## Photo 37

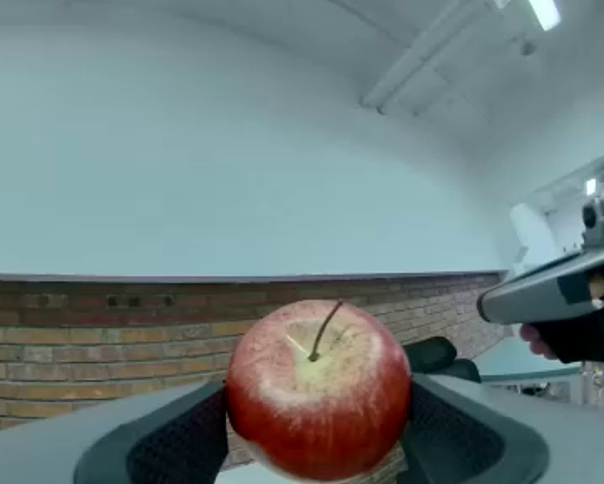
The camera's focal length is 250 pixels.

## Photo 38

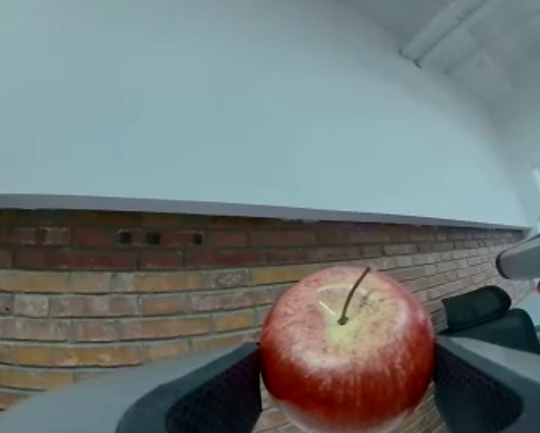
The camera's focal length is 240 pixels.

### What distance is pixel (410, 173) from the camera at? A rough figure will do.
Its depth is about 35 inches.

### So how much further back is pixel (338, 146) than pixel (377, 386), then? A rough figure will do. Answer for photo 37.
51 inches, approximately.

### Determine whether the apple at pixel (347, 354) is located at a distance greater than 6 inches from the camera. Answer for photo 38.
No

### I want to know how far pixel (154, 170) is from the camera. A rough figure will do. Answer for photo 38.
Roughly 22 inches.

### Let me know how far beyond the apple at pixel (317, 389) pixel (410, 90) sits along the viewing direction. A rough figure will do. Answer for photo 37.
75 inches farther.

